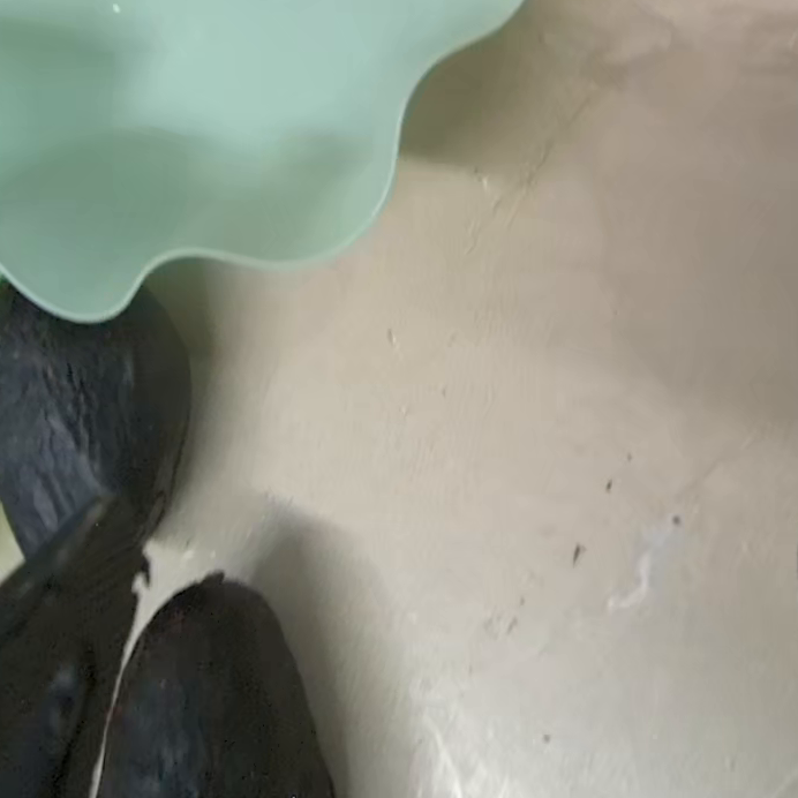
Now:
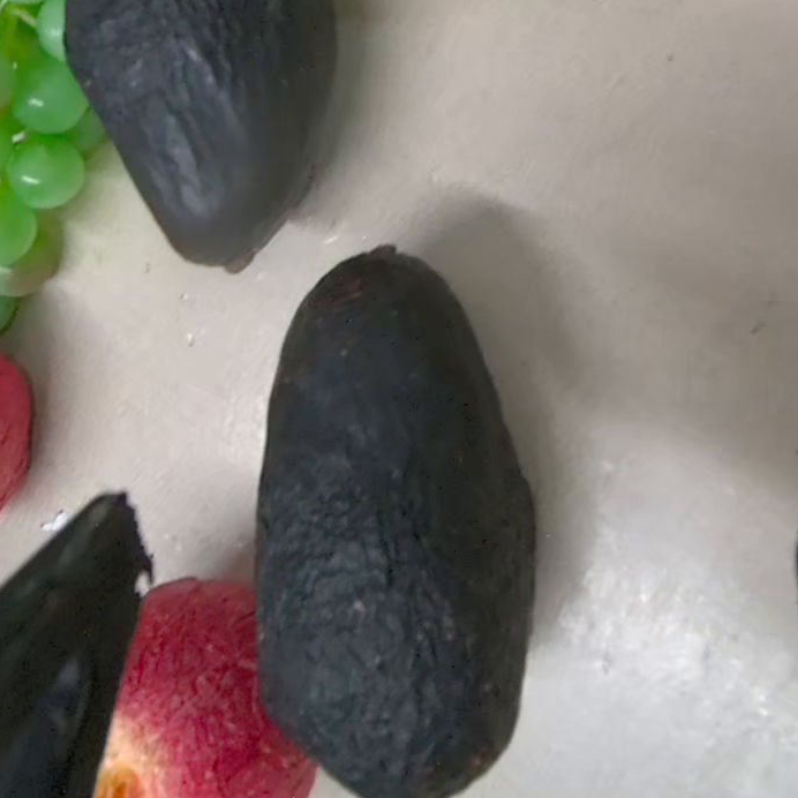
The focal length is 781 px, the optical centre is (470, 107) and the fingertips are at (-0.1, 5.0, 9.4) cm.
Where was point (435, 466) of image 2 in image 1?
[229, 783]
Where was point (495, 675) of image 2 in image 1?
out of view
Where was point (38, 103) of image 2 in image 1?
out of view
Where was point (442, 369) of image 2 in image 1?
[244, 691]
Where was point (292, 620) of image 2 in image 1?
out of view
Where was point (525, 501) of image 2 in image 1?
out of view
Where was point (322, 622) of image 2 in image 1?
out of view
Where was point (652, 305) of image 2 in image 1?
[433, 607]
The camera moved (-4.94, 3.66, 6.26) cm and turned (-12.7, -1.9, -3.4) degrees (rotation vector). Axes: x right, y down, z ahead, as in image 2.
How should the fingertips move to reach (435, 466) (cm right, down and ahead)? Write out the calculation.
Same point in image 1: (229, 783)
Lens distortion: small
Without the rotation = (229, 783) rotated by (12.7, 1.9, 3.4) degrees = (260, 509)
Parallax in x = 260 - 435 = -175 px
Pixels from centre = 260 - 470 = -210 px
Depth = (focal length × move right - pixels from centre × move ahead) / parallax = (781 × (-4.94) - (-210) × 6.26) / (-175) = (-3858.14 - (-1314.6)) / (-175) = -2543.54 / (-175) = 14.5 cm
Right of the camera ≈ -0.7 cm
Down from the camera ≈ 6.3 cm
From the fingertips = (right, down, depth) - fingertips = (-0.7, 6.3, 14.5) - (-0.1, 5.0, 9.4) = (-0.6, 1.3, 5.1) cm
Is that point where the fingertips would close? no
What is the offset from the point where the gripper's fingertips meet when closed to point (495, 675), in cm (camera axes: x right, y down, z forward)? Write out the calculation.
Same point in image 1: out of view, so can't triangulate
Depth by eye ≈ 13.9 cm
Right of the camera ≈ 0.4 cm
Down from the camera ≈ 9.5 cm
From the fingertips = (right, down, depth) - fingertips = (0.4, 9.5, 13.9) - (-0.1, 5.0, 9.4) = (0.5, 4.5, 4.5) cm
Is that point where the fingertips would close? no
